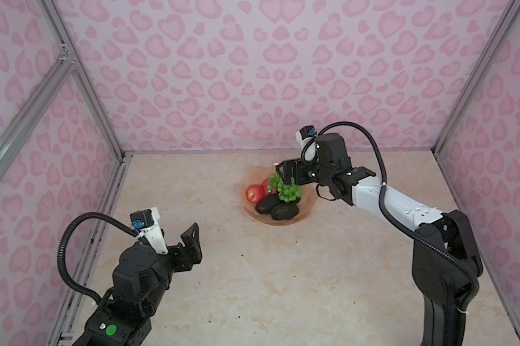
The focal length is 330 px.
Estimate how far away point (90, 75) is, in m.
1.024
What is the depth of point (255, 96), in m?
1.096
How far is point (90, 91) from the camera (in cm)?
104.2
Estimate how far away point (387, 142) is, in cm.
124.3
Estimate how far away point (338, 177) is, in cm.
71.7
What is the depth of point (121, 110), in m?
1.129
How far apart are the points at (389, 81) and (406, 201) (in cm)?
59.2
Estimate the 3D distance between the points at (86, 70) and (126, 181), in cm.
37.5
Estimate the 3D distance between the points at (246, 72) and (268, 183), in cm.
34.7
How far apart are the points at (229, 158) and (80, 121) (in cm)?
49.3
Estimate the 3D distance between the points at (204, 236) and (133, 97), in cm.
50.8
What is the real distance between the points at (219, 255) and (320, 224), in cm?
32.3
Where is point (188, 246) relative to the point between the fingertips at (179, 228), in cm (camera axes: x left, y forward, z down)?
-3.8, -8.5, 2.3
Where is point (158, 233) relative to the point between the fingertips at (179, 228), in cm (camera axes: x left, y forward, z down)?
1.4, -10.8, -0.6
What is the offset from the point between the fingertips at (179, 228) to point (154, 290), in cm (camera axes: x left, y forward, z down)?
-0.4, -18.5, 7.4
